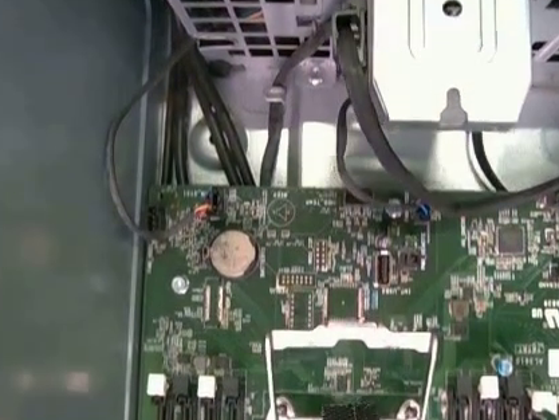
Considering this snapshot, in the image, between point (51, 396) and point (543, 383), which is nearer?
point (51, 396)

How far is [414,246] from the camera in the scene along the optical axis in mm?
232

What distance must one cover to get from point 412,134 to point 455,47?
0.313ft

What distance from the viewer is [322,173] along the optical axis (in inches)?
9.97

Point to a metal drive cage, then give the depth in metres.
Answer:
(452, 3), 0.161 metres

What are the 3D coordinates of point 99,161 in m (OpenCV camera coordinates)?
(-0.066, -0.018, 0.201)

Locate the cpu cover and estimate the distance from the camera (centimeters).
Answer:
[314,338], 23.2 centimeters

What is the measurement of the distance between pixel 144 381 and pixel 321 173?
12.2 cm

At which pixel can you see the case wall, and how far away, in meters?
(18,218), 0.151 meters

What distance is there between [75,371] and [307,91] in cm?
15.7

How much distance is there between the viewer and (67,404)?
7.08 inches

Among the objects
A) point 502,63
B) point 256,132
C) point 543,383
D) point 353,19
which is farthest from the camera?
point 256,132

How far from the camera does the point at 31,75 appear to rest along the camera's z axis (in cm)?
15.7

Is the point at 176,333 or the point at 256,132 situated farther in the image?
the point at 256,132

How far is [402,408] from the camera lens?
0.23 m

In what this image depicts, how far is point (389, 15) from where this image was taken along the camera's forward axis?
0.527 ft

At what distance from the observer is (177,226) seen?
227mm

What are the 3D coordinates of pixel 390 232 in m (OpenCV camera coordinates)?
(0.050, 0.010, 0.233)

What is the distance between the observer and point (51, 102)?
0.17 metres

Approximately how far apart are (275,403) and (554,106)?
189mm
